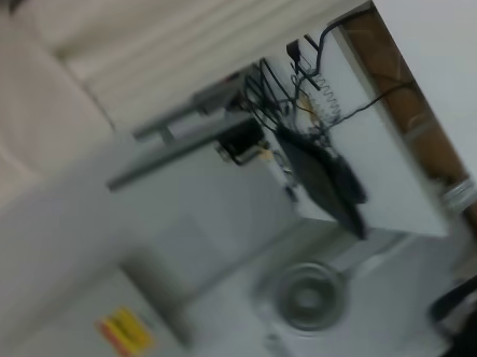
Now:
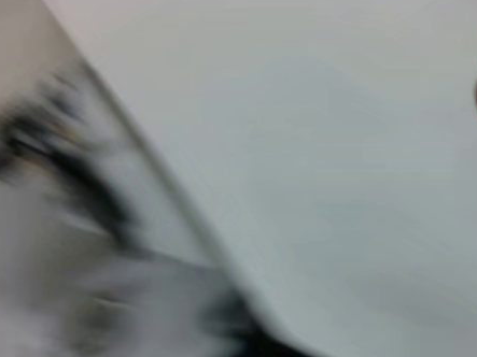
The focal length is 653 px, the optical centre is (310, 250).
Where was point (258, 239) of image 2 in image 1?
out of view
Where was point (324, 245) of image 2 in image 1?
out of view
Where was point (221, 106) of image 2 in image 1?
out of view
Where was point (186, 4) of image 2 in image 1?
out of view
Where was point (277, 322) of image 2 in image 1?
out of view
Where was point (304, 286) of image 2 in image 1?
out of view
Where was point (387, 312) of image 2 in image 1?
out of view
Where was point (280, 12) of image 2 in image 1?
out of view
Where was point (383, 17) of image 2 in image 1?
out of view
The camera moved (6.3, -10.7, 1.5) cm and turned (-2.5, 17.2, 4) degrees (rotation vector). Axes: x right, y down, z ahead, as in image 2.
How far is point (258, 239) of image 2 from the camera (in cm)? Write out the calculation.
Match in image 1: out of view, so can't triangulate
Depth by eye ≈ 63.1 cm
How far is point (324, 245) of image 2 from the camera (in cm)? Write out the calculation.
Match in image 1: out of view, so can't triangulate
Depth by eye ≈ 52.2 cm
